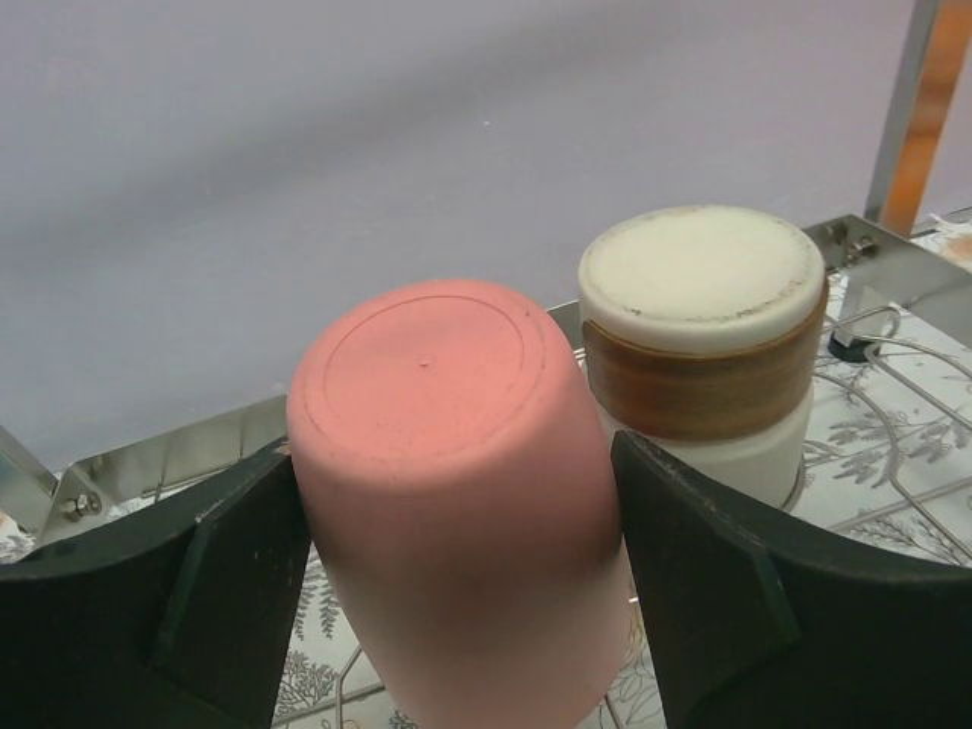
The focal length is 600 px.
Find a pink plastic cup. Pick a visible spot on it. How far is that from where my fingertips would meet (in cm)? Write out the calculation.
Where the fingertips would meet: pixel (468, 442), depth ≈ 14.9 cm
Pink plastic cup: pixel (450, 448), depth ≈ 9.2 cm
Ahead = object depth - fingertip depth = 9.2 - 14.9 = -5.7 cm
Right of the fingertips ≈ -0.2 cm
Down from the fingertips ≈ -0.6 cm
Straight-line distance = √(ahead² + right² + down²) = √((-5.7)² + (-0.2)² + (-0.6)²) = 5.7 cm
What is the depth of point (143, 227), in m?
0.317
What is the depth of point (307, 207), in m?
0.328
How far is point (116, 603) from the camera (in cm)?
6.4
